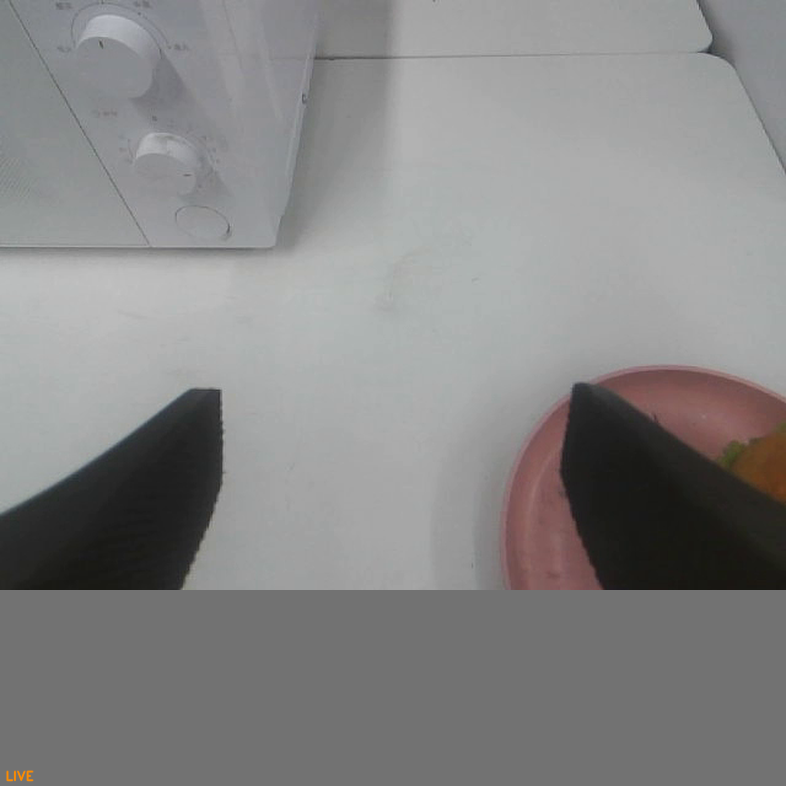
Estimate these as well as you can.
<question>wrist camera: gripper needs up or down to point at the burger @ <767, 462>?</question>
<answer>down</answer>
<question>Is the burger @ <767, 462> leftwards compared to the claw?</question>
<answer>Nope</answer>
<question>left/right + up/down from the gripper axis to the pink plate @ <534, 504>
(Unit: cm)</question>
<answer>8.2 right, then 17.1 down</answer>
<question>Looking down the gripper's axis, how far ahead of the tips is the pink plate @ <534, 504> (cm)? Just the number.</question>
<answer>17.1</answer>
